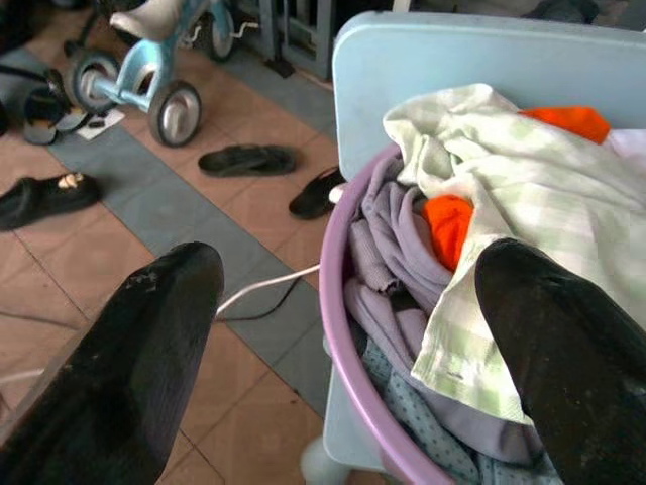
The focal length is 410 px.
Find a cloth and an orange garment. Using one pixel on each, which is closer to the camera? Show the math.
Cloth: at (541, 186), depth: about 22.8 cm
Orange garment: at (447, 214), depth: about 25.2 cm
Depths: 22.8 < 25.2
Closer to the camera: cloth
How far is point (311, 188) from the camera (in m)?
1.021
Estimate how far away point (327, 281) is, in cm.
27.1
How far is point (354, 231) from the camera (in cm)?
29.1
